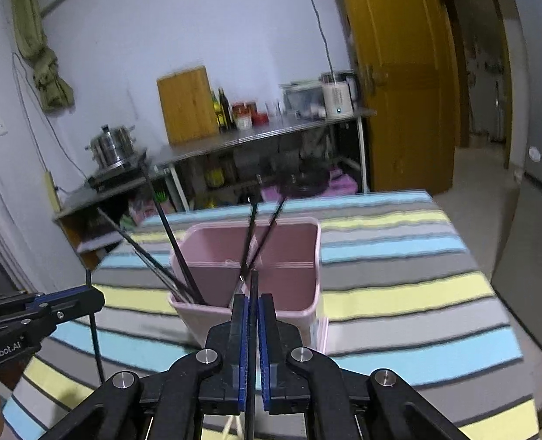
**Calculate the distance from pixel [466, 326] to pixel [85, 409]. (Unit: meters)**
0.35

**ok so pixel [135, 213] and pixel [276, 115], which one is further away from the camera in this shot**
pixel [276, 115]

**Measure pixel [291, 92] to pixel [214, 43], straight line. (Unit: meters)**
0.57

**please estimate depth for pixel [291, 92]
(Unit: meters)**
1.44

